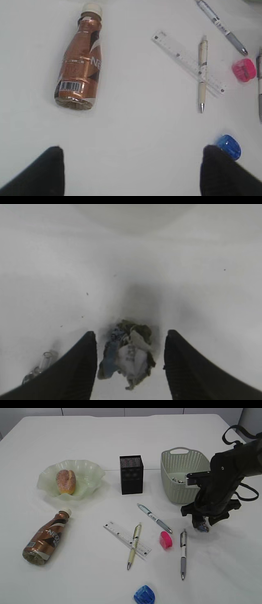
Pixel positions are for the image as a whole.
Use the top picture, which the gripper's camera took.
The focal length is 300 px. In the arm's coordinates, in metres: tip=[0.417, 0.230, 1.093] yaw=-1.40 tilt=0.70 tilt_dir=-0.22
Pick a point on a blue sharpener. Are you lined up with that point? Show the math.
Blue sharpener: pixel (229, 148)
Going straight down, the gripper lands at: (57, 171)
Gap right in the image: about 0.270 m
Gap up in the image: about 0.040 m
Image right, in the arm's axes = (cos(yaw), sin(yaw)) = (cos(-1.40), sin(-1.40)) = (0.170, -0.985)
Image up, in the arm's axes = (-sin(yaw), cos(yaw)) = (0.985, 0.170)
Move = gap right * image right + gap up * image up = 0.270 * (0.170, -0.985) + 0.040 * (0.985, 0.170) = (0.085, -0.259) m
New position = tip + move = (0.417, 0.230) + (0.085, -0.259) = (0.502, -0.029) m
Distance to move = sqrt(0.085^2 + (-0.259)^2) = 0.273 m
Lined up (within 0.02 m)? 0.273 >= 0.02, so no
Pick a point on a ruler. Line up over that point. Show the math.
Ruler: pixel (186, 63)
Going straight down, the gripper lands at: (57, 171)
Gap right in the image: about 0.208 m
Gap up in the image: about 0.186 m
Image right, in the arm's axes = (cos(yaw), sin(yaw)) = (cos(-1.40), sin(-1.40)) = (0.170, -0.985)
Image up, in the arm's axes = (-sin(yaw), cos(yaw)) = (0.985, 0.170)
Move = gap right * image right + gap up * image up = 0.208 * (0.170, -0.985) + 0.186 * (0.985, 0.170) = (0.219, -0.173) m
New position = tip + move = (0.417, 0.230) + (0.219, -0.173) = (0.636, 0.057) m
Distance to move = sqrt(0.219^2 + (-0.173)^2) = 0.279 m
Lined up to begin with (within 0.02 m)? 0.279 >= 0.02, so no
